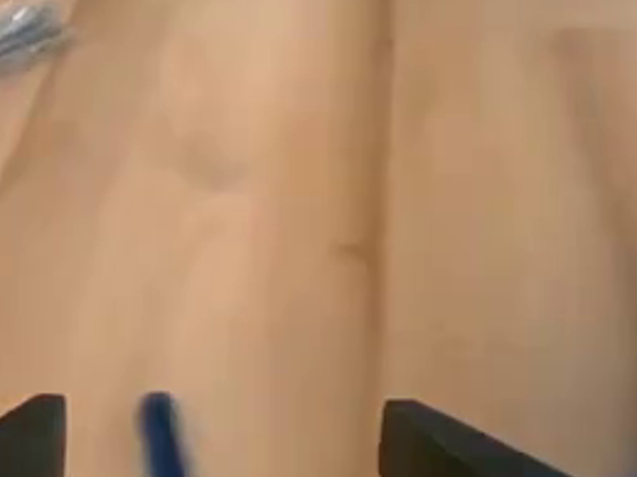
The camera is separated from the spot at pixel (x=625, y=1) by 14.3 inches.
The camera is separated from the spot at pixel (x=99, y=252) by 10.2 inches.
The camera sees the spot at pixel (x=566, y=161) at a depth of 11.8 inches.
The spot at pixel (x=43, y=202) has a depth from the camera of 10.7 inches.
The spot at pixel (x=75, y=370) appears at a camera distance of 9.0 inches.
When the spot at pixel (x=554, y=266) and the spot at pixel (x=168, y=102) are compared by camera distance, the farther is the spot at pixel (x=168, y=102).
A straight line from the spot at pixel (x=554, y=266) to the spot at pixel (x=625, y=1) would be 5.9 inches long.
